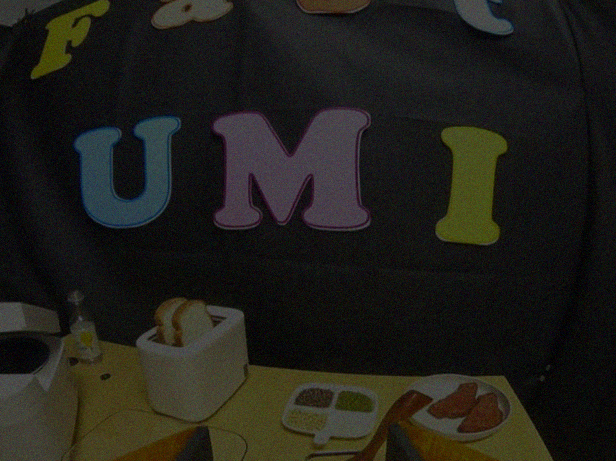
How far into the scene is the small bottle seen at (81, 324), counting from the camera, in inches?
25.6 inches
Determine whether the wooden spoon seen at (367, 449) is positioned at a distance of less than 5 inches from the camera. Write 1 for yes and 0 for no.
0
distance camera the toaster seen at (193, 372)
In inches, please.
19.1 inches
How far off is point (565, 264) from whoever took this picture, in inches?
29.9 inches
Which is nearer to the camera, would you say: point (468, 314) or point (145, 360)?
Point (145, 360)
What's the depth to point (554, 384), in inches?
28.9 inches
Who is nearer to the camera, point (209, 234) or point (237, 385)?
Point (237, 385)
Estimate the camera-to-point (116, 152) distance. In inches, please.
30.9 inches
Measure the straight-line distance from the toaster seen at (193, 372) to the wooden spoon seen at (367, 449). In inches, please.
12.2 inches
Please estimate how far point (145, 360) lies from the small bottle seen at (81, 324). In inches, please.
11.9 inches
